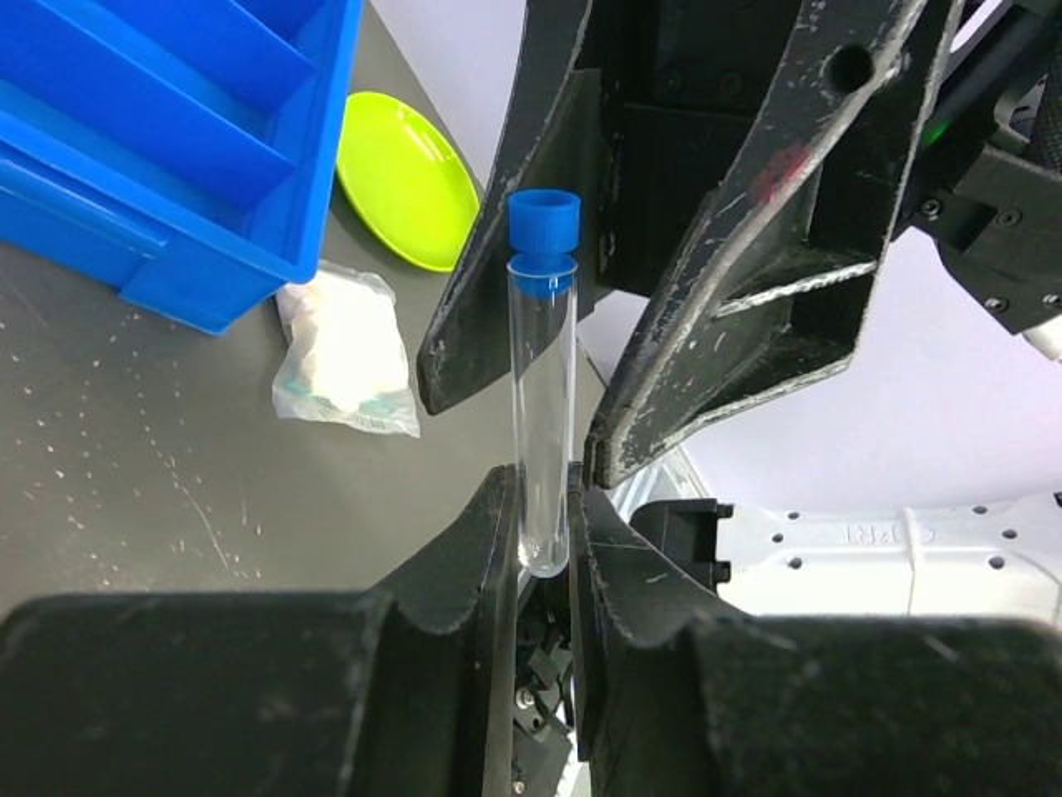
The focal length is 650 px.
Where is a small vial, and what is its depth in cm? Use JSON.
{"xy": [543, 216], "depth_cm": 10.7}
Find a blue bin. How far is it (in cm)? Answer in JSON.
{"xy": [171, 125], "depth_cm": 32.9}
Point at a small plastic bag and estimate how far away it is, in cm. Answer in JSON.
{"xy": [344, 372], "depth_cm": 39.0}
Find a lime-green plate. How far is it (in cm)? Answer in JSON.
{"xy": [404, 175], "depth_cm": 51.8}
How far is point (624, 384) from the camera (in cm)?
10.8
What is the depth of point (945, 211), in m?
0.20
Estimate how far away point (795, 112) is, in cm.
11.0
